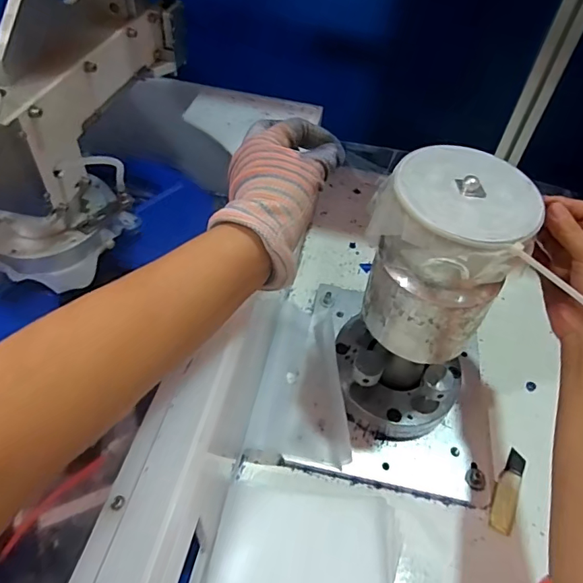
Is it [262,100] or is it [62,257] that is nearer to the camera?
[62,257]

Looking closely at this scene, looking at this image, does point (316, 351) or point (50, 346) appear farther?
point (316, 351)

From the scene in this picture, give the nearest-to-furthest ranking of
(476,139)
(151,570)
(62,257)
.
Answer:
1. (151,570)
2. (62,257)
3. (476,139)

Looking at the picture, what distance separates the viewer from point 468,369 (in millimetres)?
562

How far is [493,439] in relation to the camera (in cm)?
52.2

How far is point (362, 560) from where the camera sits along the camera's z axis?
1.447 ft

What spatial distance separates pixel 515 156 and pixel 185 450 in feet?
2.12

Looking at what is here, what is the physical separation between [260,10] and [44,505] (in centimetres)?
63.8

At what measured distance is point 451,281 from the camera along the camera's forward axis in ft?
1.14

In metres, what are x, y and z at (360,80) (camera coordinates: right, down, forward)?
(0.112, -0.340, 0.701)

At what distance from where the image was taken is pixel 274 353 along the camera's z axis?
0.54 metres

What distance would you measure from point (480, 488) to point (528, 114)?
508 millimetres

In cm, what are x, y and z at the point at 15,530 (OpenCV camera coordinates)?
(-18.9, 16.0, 36.1)

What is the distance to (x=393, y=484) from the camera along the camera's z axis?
485 millimetres

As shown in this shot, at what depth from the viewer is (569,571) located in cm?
31.1

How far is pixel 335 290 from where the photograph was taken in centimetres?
62.1

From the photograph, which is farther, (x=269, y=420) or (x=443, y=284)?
(x=269, y=420)

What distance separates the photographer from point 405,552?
1.491 feet

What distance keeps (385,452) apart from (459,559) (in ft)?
0.35

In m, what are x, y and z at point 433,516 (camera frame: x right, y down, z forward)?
(0.138, 0.212, 0.474)

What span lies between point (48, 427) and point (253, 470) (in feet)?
0.93

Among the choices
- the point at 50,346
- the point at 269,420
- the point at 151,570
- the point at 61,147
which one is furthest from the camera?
the point at 269,420

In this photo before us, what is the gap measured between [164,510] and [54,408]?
9.4cm
